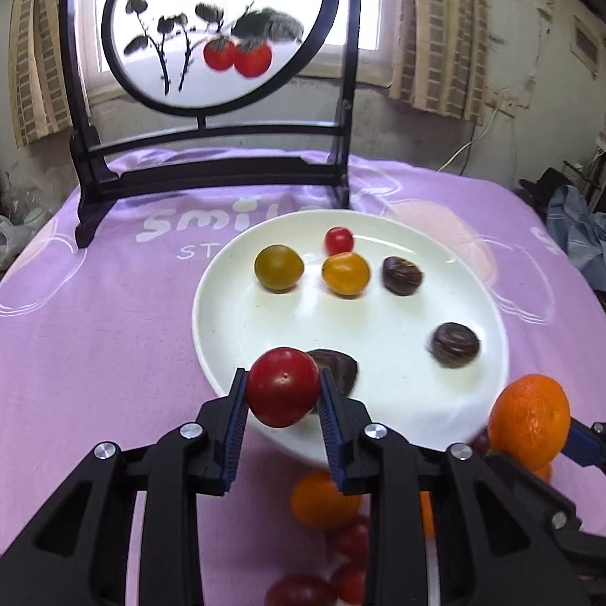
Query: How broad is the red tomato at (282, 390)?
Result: about 2.9 centimetres
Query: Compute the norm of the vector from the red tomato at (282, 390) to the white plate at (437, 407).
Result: about 14.3 centimetres
